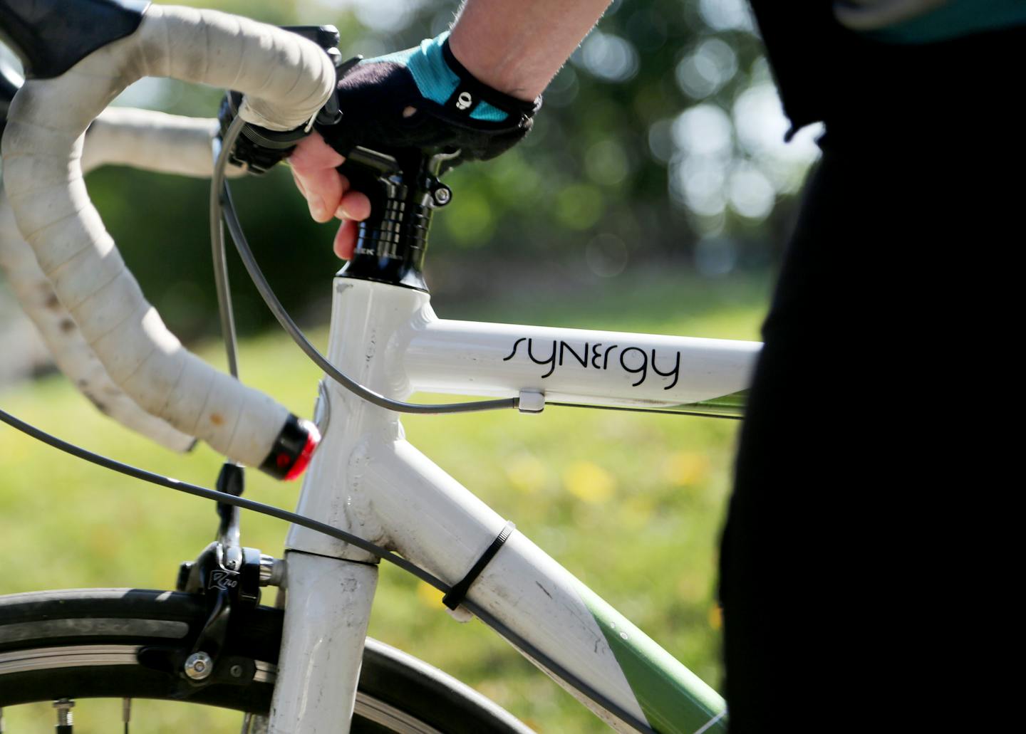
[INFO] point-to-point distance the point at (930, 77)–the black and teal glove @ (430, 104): 0.26 meters
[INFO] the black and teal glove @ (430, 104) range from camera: 0.75 meters
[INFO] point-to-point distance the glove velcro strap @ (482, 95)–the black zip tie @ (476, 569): 0.23 meters
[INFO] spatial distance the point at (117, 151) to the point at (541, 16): 0.25 meters
